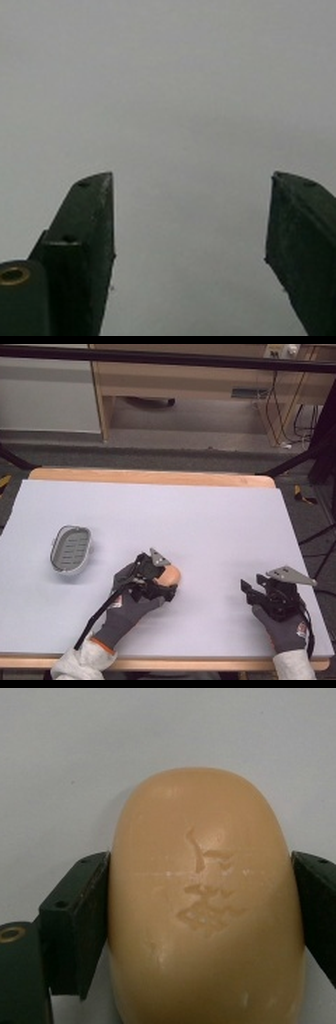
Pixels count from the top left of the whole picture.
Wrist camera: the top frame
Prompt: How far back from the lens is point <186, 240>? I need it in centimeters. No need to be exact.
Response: around 15 cm

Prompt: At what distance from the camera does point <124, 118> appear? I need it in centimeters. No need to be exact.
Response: around 18 cm

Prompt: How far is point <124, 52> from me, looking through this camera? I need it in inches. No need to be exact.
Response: around 8 in

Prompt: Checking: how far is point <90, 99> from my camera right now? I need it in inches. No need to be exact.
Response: around 8 in

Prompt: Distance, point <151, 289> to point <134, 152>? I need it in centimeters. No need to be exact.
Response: around 6 cm

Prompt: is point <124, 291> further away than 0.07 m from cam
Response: yes

